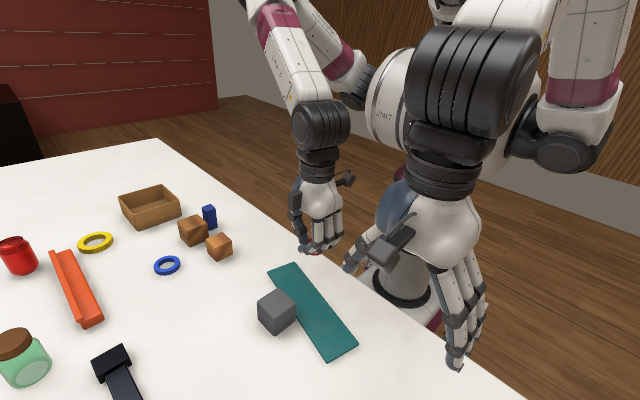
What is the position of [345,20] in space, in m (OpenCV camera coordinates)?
(0.428, -3.015, 5.099)

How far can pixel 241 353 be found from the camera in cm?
57.4

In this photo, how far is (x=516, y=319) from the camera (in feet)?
5.39

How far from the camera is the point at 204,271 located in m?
0.74

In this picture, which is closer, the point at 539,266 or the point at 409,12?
the point at 539,266

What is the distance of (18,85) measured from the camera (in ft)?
9.86

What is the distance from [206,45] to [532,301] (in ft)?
14.87

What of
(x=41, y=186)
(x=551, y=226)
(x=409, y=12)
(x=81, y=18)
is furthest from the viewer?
(x=409, y=12)

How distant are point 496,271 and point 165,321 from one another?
6.533 ft

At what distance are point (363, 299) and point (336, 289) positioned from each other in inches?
2.65

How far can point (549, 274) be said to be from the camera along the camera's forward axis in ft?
6.47

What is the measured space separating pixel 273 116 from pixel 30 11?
268.7 centimetres

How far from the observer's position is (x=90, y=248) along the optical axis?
0.76 meters

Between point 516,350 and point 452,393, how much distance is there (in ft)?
4.11

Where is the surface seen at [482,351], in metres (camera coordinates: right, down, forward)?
(0.785, 0.732, 1.466)

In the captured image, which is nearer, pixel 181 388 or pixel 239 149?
pixel 181 388

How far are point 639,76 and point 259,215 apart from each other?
414.7cm

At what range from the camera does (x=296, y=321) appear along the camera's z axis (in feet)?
2.11

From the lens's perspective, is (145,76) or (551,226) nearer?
(551,226)

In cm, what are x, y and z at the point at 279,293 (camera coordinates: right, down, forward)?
(-8.4, 19.3, 62.8)

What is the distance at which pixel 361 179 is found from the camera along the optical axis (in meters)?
2.95

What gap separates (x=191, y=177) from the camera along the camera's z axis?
1.15m

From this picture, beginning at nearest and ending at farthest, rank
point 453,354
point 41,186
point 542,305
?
point 453,354
point 41,186
point 542,305
